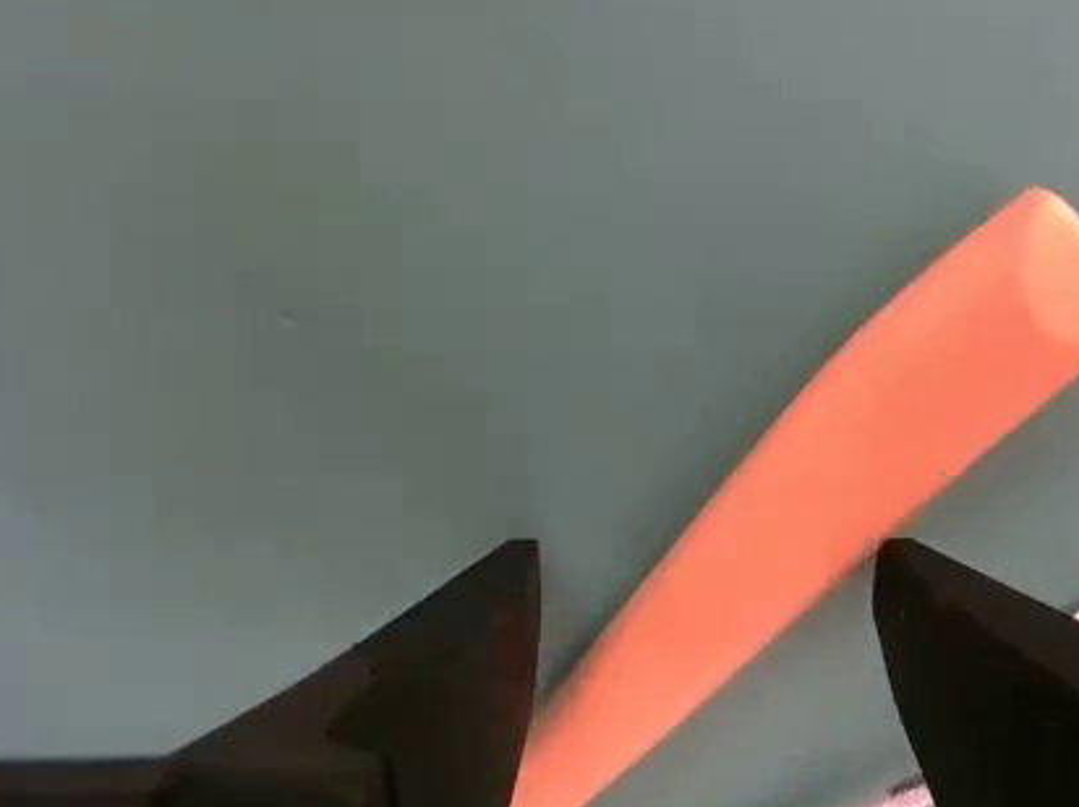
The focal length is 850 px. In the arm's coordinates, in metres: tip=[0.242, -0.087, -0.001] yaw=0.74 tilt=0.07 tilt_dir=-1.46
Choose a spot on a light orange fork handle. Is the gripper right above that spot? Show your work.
Light orange fork handle: pixel (824, 541)
Going straight down, the gripper lands at: (730, 574)
Offset right in the picture ≈ 0.012 m
Offset up in the picture ≈ 0.005 m
Picture right, in the arm's axes = (cos(yaw), sin(yaw)) = (cos(0.74), sin(0.74)) = (0.738, 0.674)
Picture up, in the arm's axes = (-sin(yaw), cos(yaw)) = (-0.674, 0.738)
Move = offset right × picture right + offset up × picture up = 0.012 × (0.738, 0.674) + 0.005 × (-0.674, 0.738) = (0.005, 0.012) m
Target = tip + move = (0.242, -0.087) + (0.005, 0.012) = (0.247, -0.075) m
Distance to move = √(0.005² + 0.012²) = 0.013 m
Lined up (within 0.02 m)? 0.013 < 0.02, so yes
